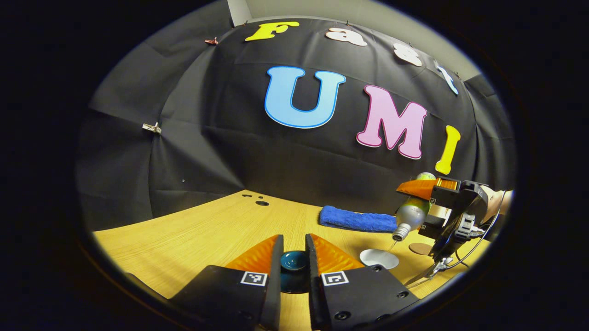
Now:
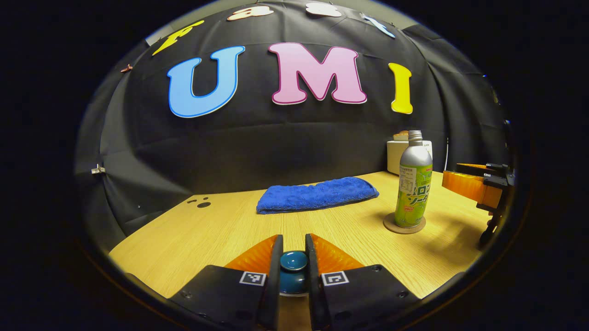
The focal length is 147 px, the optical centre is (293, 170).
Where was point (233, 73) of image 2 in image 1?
[333, 100]
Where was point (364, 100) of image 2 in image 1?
[419, 157]
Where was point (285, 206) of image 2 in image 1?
[344, 223]
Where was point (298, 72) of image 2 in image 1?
[381, 120]
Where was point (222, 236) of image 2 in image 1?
[296, 235]
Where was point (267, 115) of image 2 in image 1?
[347, 148]
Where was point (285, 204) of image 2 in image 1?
[344, 222]
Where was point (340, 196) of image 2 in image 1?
[382, 226]
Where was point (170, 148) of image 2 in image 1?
[248, 142]
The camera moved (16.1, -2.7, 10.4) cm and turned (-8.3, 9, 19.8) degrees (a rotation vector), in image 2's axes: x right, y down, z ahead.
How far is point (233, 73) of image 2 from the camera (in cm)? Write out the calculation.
Match in image 1: (333, 100)
Lens distortion: too large to triangulate
Depth by eye: about 37.8 cm
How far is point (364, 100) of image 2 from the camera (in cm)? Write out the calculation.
Match in image 1: (419, 157)
Lens distortion: too large to triangulate
Depth by eye: about 46.7 cm
